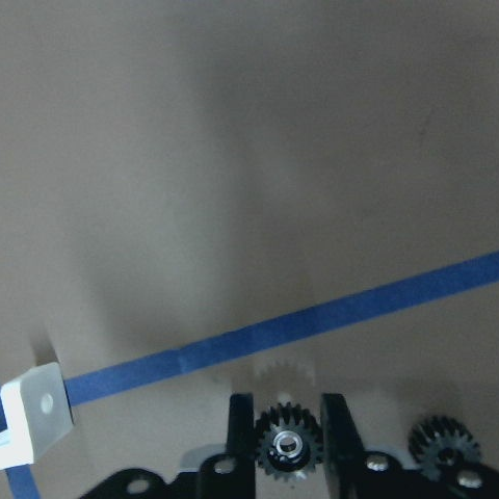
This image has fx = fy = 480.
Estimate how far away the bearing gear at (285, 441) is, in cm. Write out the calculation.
Actual size: about 1.8 cm
Edge pixels: (258, 441), (321, 441)
Apparent size = 321 - 258 = 63 px
Depth = focal length * actual size / apparent size = 480 * 1.8 / 63 = 13.7 cm
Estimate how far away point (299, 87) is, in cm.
15.8
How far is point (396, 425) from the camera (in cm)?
16.9
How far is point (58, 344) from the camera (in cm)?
17.0
